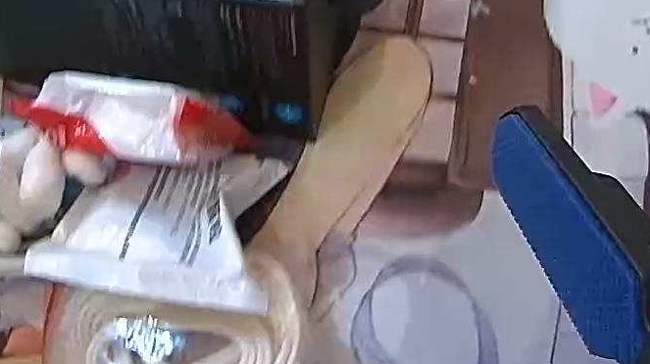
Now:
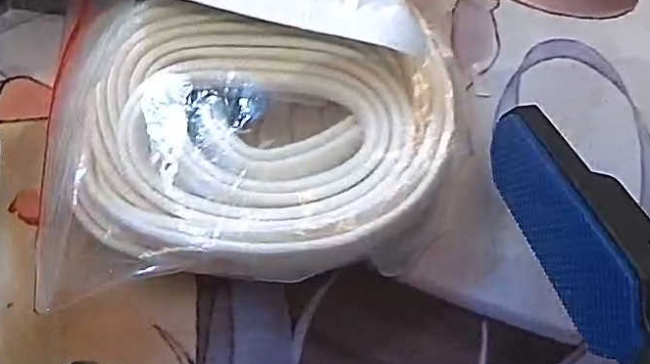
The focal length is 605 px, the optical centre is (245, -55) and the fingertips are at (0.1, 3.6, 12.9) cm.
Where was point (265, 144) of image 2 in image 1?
out of view
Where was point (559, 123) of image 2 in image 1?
[403, 326]
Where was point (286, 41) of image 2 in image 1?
[180, 308]
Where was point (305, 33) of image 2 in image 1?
[190, 304]
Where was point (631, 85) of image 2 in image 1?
[471, 282]
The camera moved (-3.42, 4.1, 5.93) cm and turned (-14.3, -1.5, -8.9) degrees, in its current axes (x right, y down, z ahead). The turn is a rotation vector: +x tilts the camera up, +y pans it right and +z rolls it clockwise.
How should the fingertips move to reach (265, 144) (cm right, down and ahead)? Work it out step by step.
Same point in image 1: out of view, so can't triangulate
Depth ≈ 11.0 cm
Right of the camera ≈ 0.4 cm
Down from the camera ≈ 3.8 cm
Offset = (right, down, depth) - fingertips = (0.4, 3.8, 11.0) - (0.1, 3.6, 12.9) = (0.3, 0.2, -1.9) cm
Is that point where the fingertips would close? yes
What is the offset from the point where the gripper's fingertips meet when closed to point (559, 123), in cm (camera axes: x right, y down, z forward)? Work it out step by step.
Same point in image 1: (403, 326)
Lens distortion: too large to triangulate
Depth ≈ 12.3 cm
Right of the camera ≈ 7.3 cm
Down from the camera ≈ 4.2 cm
Offset = (right, down, depth) - fingertips = (7.3, 4.2, 12.3) - (0.1, 3.6, 12.9) = (7.2, 0.6, -0.6) cm
Is that point where the fingertips would close? no
